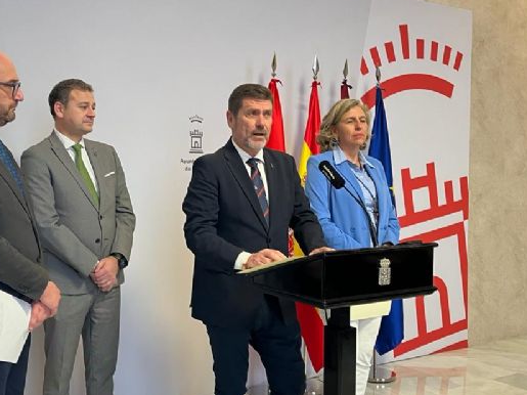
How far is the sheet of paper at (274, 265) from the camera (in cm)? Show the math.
Opposite edges: (238, 273), (303, 257)
Real span ≈ 20.6 cm
Span in pixels = √((303 − 238)² + (273 − 257)²) = 67 px
Focal length ≈ 620 px
Depth = focal length × real span ÷ span in pixels = 620 × 20.6 ÷ 67 = 190.6 cm
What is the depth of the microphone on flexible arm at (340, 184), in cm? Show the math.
Opposite edges: (319, 161), (377, 243)
Real span ≈ 36.4 cm
Span in pixels = √((377 − 319)² + (243 − 161)²) = 100 px
Depth = focal length × real span ÷ span in pixels = 620 × 36.4 ÷ 100 = 225.7 cm
